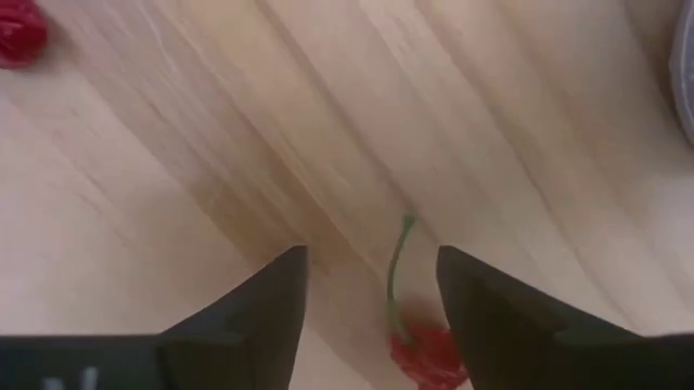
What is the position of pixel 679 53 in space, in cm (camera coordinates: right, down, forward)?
(9.9, -4.3, 10.4)

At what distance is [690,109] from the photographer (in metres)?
0.107

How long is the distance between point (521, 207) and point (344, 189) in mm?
61

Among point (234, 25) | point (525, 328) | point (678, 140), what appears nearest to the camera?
point (525, 328)

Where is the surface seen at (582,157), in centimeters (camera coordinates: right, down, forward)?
(8.2, -1.4, 11.9)

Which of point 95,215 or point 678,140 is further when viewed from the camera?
point 678,140

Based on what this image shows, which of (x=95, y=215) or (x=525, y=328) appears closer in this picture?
(x=525, y=328)

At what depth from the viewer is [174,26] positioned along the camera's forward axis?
0.094 m

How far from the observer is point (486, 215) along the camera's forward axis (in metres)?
0.117

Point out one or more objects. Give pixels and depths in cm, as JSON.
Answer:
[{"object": "green stem", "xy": [392, 284], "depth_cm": 11.6}]

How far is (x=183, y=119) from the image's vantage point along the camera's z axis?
0.098 meters

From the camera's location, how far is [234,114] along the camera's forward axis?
0.100m

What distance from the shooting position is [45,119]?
0.093 metres

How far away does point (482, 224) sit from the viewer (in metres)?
0.118

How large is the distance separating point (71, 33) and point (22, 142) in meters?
0.032

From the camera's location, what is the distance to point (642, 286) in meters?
0.132

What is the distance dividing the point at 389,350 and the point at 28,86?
0.429 feet

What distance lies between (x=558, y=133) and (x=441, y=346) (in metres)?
0.081
